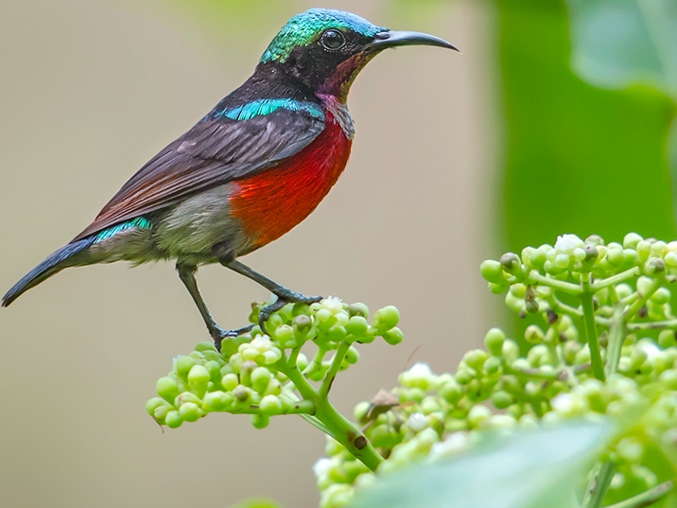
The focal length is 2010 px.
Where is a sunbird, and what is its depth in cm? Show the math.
Location: (241, 164)
Endpoints: (5, 305), (418, 32)
Size in the image = sqrt((418 - 5)^2 + (305 - 32)^2) = 495 px
Actual size: about 9.5 cm
Depth = focal length * actual size / size in the image = 2010 * 9.5 / 495 = 38.6 cm
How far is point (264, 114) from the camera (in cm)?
39.5
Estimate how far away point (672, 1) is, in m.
0.51
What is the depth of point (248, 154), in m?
0.39
